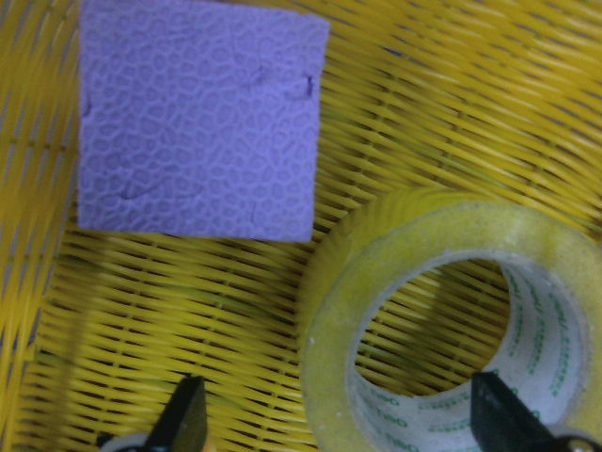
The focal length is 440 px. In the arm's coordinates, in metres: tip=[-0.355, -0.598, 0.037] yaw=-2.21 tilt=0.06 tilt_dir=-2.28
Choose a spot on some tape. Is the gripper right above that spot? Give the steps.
Tape: at (404, 234)
Going straight down, the gripper lands at: (335, 383)
Error right in the image ≈ 0.020 m
Error up in the image ≈ 0.057 m
Image right, in the arm's axes = (cos(yaw), sin(yaw)) = (cos(-2.21), sin(-2.21)) = (-0.597, -0.803)
Image up, in the arm's axes = (-sin(yaw), cos(yaw)) = (0.803, -0.597)
Move = error right × image right + error up × image up = 0.020 × (-0.597, -0.803) + 0.057 × (0.803, -0.597) = (0.034, -0.050) m
Goal = tip + move = (-0.355, -0.598) + (0.034, -0.050) = (-0.321, -0.648) m
Distance to move = √(0.034² + (-0.050)²) = 0.060 m
Lined up (within 0.02 m)? 0.060 ≥ 0.02, so no
